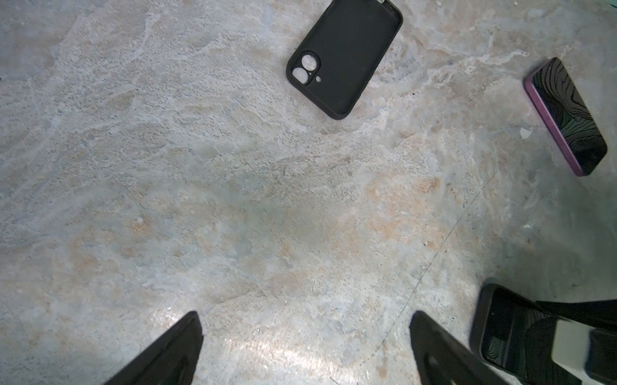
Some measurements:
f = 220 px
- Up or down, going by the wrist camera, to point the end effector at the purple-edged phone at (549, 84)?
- up
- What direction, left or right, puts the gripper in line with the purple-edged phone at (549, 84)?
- right
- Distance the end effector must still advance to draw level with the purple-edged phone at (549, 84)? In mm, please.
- 251 mm
